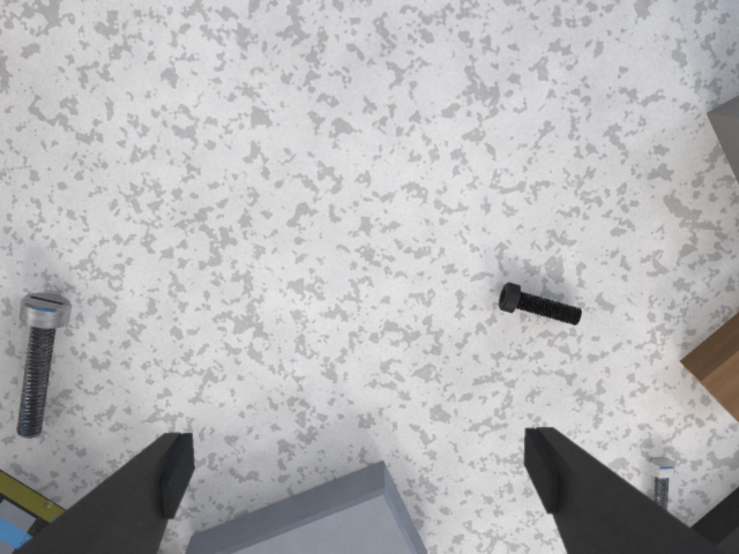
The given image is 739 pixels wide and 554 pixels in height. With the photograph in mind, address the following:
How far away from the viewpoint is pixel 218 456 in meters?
0.27

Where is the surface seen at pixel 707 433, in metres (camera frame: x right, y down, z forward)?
(0.113, 0.052, 0.266)

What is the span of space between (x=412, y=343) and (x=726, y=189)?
10.8 centimetres

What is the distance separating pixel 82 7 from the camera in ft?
0.75

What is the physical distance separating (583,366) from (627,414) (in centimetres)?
2.3

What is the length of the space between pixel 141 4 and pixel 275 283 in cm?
9.3

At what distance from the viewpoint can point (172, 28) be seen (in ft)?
0.75

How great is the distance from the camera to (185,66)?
0.763 ft

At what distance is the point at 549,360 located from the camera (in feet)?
0.85

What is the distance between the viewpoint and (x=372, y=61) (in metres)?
0.23

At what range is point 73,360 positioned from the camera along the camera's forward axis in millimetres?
257

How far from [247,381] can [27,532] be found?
86mm

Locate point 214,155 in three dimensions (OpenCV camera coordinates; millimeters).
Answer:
(-48, -37, 239)

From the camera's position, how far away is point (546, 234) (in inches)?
9.74
